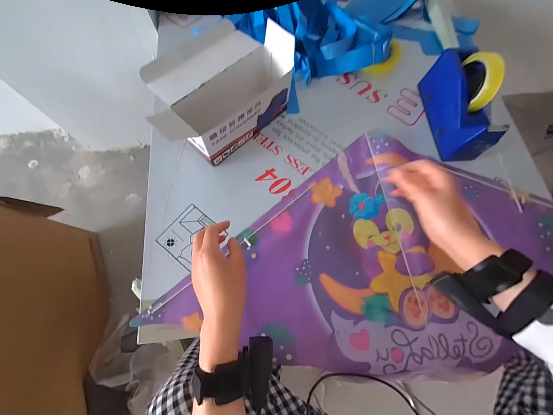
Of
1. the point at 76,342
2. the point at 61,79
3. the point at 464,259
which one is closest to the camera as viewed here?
the point at 464,259

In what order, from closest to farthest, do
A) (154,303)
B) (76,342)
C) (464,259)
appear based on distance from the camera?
(464,259) < (154,303) < (76,342)

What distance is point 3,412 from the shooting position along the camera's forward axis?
1.359ft

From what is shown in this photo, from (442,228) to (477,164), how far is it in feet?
1.03

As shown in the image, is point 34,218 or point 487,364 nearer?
point 487,364

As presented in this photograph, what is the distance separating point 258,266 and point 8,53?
3.045ft

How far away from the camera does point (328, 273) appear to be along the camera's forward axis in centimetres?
40.5

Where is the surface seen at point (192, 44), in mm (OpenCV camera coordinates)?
(-159, -307, 437)

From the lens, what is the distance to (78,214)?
869 mm

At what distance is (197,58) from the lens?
43.1 centimetres

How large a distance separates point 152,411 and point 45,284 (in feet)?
1.62

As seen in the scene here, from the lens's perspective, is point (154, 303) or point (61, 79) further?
point (61, 79)

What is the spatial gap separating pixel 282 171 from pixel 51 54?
86.2cm

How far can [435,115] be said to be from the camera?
19.33 inches

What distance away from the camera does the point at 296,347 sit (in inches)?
14.70

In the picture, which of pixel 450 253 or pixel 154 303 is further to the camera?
pixel 154 303

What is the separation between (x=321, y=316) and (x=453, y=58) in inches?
21.59

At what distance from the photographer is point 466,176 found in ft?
1.60

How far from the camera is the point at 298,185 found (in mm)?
455

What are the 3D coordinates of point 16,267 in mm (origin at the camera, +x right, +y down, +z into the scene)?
(-572, 131, 512)

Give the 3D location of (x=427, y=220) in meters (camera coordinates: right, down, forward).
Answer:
(0.212, 0.018, 0.326)

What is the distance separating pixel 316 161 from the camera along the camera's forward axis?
1.567 feet

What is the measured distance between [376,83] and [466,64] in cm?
17.9
